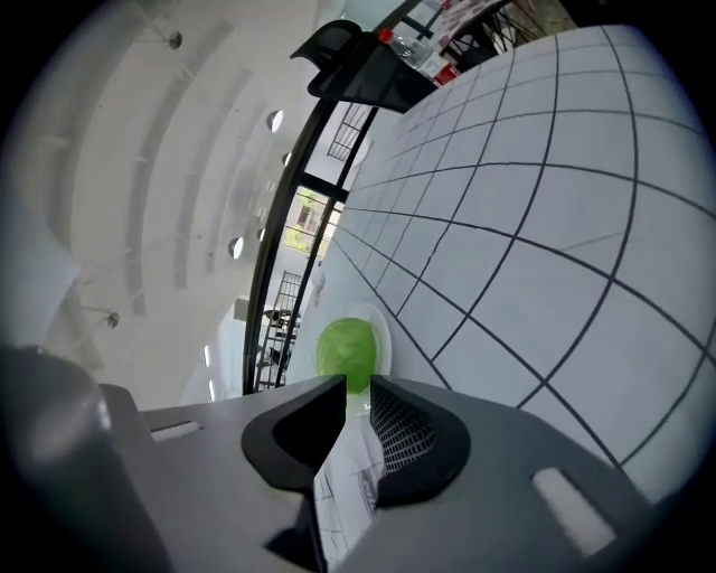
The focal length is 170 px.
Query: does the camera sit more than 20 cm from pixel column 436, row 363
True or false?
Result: False.
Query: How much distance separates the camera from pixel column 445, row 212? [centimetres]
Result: It's 15.4 cm away.
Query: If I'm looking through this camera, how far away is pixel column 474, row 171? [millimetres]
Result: It's 126 mm away.
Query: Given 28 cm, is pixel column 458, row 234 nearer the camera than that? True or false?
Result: True.
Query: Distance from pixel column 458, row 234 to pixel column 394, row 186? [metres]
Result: Somewhere around 0.197 m.
